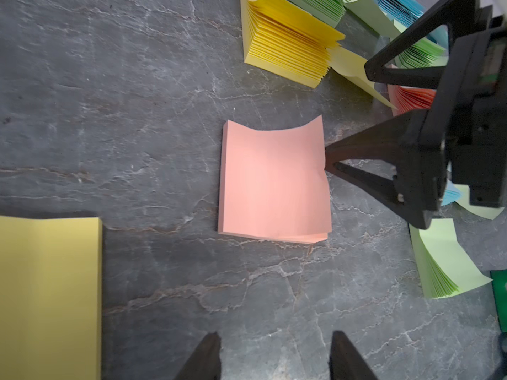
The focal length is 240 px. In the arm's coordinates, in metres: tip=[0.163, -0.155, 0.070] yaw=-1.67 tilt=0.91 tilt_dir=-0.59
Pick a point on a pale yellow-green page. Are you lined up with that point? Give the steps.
Pale yellow-green page: at (14, 272)
Going straight down, the gripper lands at: (220, 327)
Gap right in the picture ≈ -0.093 m
Gap up in the picture ≈ 0.027 m
Picture right, in the arm's axes = (cos(yaw), sin(yaw)) = (cos(-1.67), sin(-1.67)) = (-0.099, -0.995)
Picture up, in the arm's axes = (-sin(yaw), cos(yaw)) = (0.995, -0.099)
Move = gap right · picture right + gap up · picture up = -0.093 · (-0.099, -0.995) + 0.027 · (0.995, -0.099) = (0.036, 0.090) m
Target = tip + move = (0.163, -0.155) + (0.036, 0.090) = (0.199, -0.065) m
Distance to move = √(0.036² + 0.090²) = 0.097 m
Lined up (within 0.02 m)? 0.097 ≥ 0.02, so no
